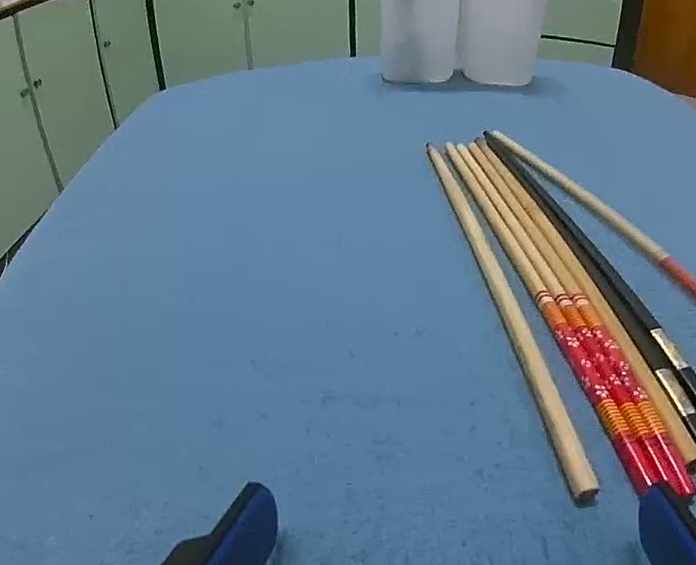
Q1. What's the depth to the surface at (548,101), in centimeters?
A1. 37.7

Q2. The surface at (354,27) farther than the white two-compartment holder at (464,21) by, in centimeters?
A2. 151.7

Q3. How far into the scene is the surface at (677,147), counting from the camera, in centimeters?
A3. 30.7

Q4. What is the Euclidean distance between the white two-compartment holder at (464,21) and the blue cloth-covered table at (263,283), in centimeters?
A4. 32.4

Q5. Find the distance between the surface at (345,422) and the surface at (354,27). Report lengths in centimeters.
A5. 208.8

Q6. Check whether the surface at (345,422) lies at a greater depth than the blue cloth-covered table at (263,283). (Y/N)
A6. N

Q7. Distance between the surface at (114,33) and the surface at (47,288) please
Report lengths in centimeters.
A7. 200.7

